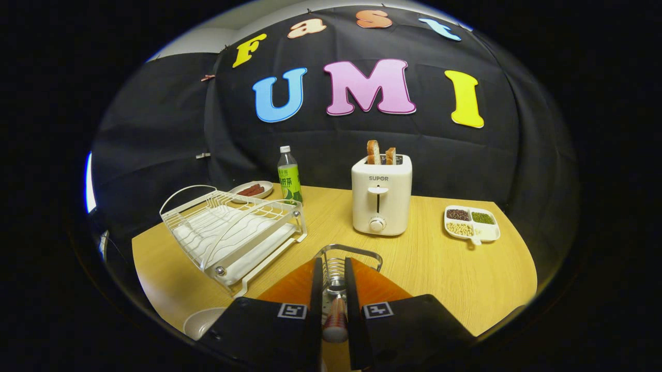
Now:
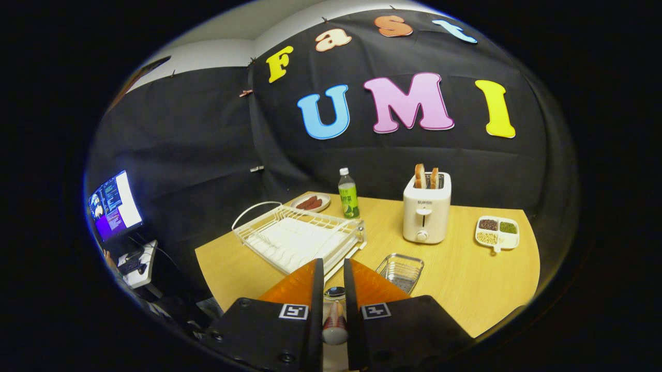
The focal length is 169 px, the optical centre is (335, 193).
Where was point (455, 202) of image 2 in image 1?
[416, 192]
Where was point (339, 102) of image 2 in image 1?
[295, 84]
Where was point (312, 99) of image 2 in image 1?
[268, 82]
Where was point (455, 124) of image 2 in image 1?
[417, 109]
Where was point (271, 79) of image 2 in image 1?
[235, 64]
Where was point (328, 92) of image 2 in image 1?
[285, 74]
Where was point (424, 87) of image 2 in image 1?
[388, 72]
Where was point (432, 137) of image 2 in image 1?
[391, 122]
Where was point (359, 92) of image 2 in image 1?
[318, 75]
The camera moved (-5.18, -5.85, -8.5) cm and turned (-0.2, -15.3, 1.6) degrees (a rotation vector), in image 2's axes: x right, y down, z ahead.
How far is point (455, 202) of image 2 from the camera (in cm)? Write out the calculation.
Match in image 1: (416, 192)
Lens distortion: too large to triangulate
Estimated depth ≈ 61.3 cm
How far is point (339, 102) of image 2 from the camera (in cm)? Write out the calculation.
Match in image 1: (295, 84)
Lens distortion: too large to triangulate
Estimated depth ≈ 70.5 cm
